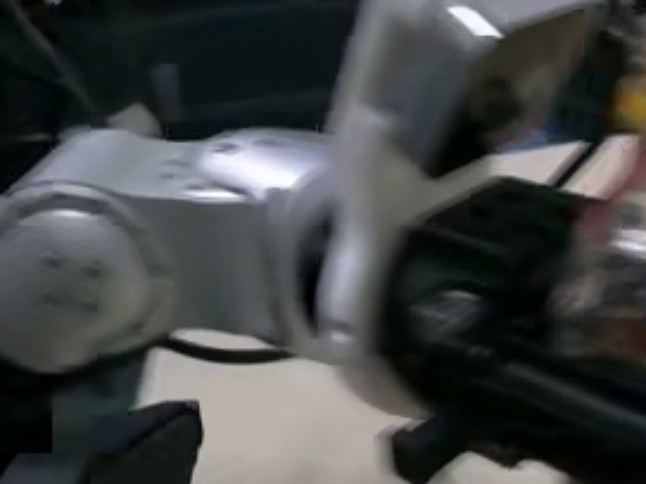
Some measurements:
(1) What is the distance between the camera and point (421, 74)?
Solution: 0.187 m
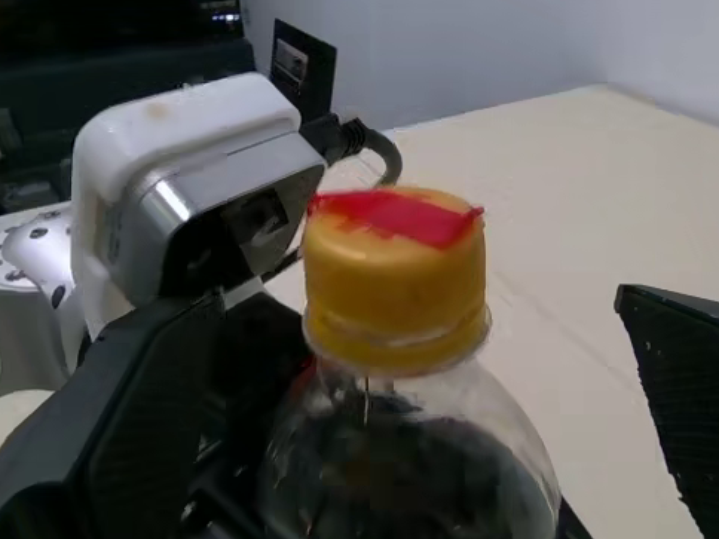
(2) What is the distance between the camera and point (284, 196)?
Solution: 0.125 m
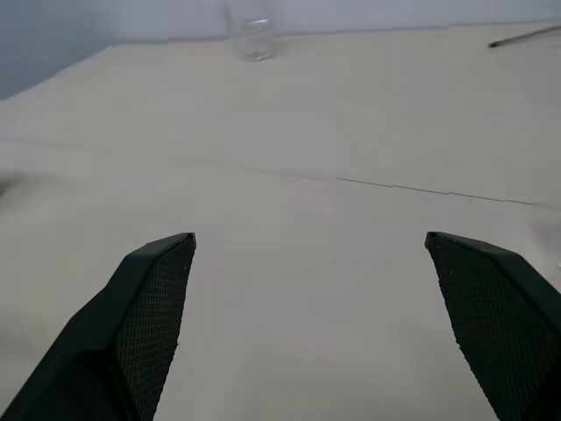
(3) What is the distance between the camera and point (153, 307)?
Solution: 0.071 m
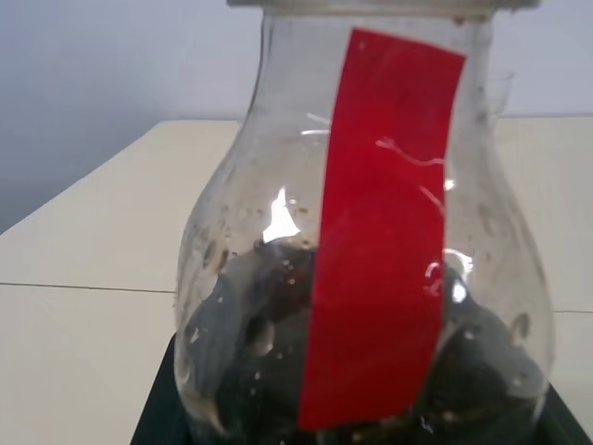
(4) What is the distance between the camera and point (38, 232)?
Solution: 0.354 m
